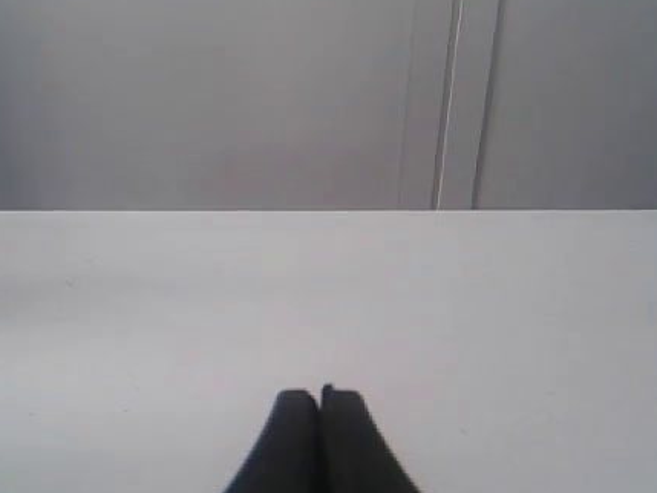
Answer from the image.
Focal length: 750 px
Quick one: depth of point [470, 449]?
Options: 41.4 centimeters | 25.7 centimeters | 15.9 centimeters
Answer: 41.4 centimeters
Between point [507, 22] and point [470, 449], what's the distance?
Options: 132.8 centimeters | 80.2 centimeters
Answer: 80.2 centimeters
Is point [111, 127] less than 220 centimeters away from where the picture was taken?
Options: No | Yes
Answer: Yes
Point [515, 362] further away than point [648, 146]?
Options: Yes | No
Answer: No
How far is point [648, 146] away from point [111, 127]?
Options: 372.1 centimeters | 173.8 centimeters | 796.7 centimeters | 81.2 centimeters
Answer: 81.2 centimeters
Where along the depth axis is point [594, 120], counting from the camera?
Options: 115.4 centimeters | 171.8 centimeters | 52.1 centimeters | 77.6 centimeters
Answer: 115.4 centimeters
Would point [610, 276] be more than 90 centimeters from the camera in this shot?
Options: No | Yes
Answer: No
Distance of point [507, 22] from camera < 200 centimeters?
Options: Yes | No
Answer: Yes
